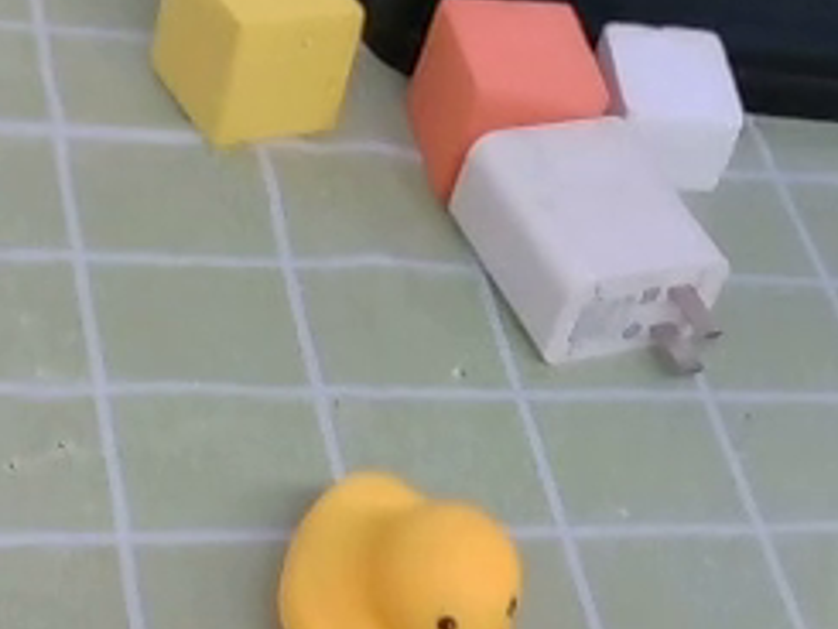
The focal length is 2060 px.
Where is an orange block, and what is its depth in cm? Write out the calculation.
Position in the image: (504, 66)
Edge pixels: (413, 117), (581, 25)
Size in the image = sqrt((581 - 413)^2 + (117 - 25)^2) = 192 px
Real size: about 4.7 cm
Distance = focal length * real size / size in the image = 2060 * 4.7 / 192 = 50.4 cm
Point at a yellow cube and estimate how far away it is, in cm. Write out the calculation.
Position in the image: (254, 42)
Edge pixels: (154, 46), (359, 31)
Size in the image = sqrt((359 - 154)^2 + (46 - 31)^2) = 206 px
Real size: about 5.0 cm
Distance = focal length * real size / size in the image = 2060 * 5.0 / 206 = 50.0 cm
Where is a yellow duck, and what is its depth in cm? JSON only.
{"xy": [398, 579], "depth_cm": 37.8}
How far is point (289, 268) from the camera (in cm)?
47.4
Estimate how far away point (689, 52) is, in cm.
53.1
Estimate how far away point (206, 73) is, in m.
0.486
